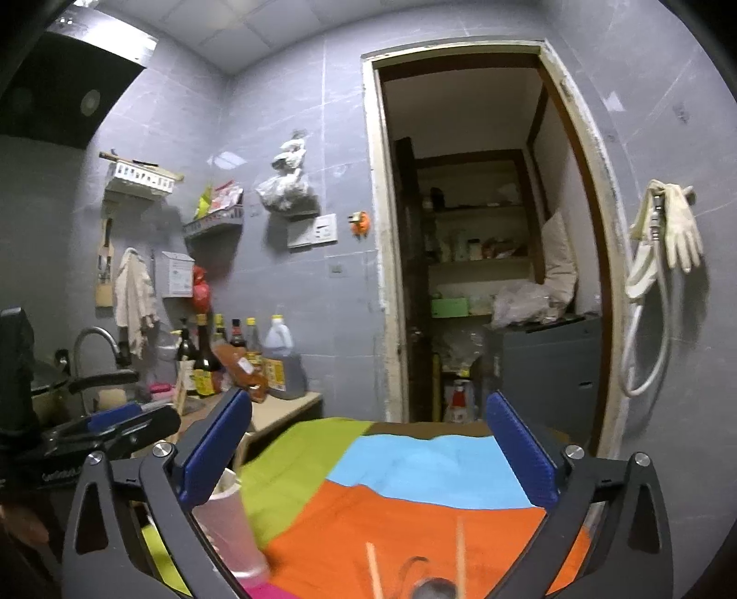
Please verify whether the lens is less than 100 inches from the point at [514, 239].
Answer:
yes
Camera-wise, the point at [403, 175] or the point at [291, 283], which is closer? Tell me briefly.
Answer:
The point at [291, 283].
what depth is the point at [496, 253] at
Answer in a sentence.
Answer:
Its depth is about 73.4 inches.
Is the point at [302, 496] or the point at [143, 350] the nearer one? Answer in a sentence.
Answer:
The point at [302, 496] is closer to the camera.
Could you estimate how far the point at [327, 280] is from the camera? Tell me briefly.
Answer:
Close to 33.4 inches.
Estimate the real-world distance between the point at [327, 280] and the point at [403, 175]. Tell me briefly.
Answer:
Estimated: 41.6 inches.
